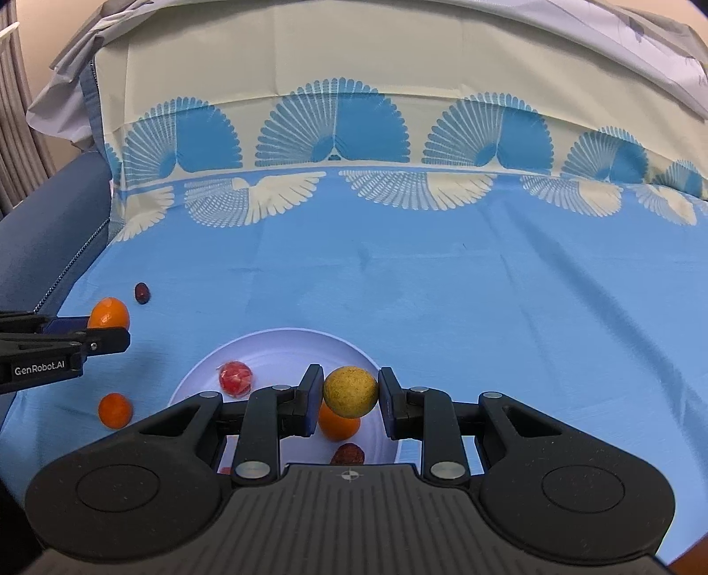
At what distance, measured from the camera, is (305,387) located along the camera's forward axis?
4.47 inches

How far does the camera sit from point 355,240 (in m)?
0.440

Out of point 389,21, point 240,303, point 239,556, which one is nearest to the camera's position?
point 239,556

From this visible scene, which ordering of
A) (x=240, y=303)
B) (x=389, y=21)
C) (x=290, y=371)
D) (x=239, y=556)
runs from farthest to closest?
(x=389, y=21) > (x=240, y=303) > (x=290, y=371) > (x=239, y=556)

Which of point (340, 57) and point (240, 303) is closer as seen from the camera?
point (240, 303)

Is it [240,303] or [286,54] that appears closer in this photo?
[240,303]

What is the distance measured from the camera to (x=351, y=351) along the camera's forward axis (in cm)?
28.8

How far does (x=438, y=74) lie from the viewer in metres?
0.475

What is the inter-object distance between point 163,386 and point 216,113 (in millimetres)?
484

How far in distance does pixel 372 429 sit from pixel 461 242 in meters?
0.279

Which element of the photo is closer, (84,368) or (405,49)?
(84,368)

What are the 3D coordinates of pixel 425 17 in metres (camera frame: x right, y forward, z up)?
(0.130, 0.413, 0.489)

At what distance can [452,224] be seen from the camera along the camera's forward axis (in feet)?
1.490

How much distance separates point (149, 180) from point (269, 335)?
49.8 cm

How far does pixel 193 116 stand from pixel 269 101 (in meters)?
0.153

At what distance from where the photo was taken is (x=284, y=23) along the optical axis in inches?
16.59

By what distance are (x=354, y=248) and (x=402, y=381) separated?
203mm

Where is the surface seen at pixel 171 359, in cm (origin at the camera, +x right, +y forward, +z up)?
(-20.0, 32.6, -7.0)

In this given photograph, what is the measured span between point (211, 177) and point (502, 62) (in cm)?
59.6

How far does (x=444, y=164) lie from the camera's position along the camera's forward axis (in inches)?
22.46

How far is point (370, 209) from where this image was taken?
1.619 feet

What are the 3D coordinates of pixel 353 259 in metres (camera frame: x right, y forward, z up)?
(0.002, 0.415, 0.046)

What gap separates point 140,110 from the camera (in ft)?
1.559
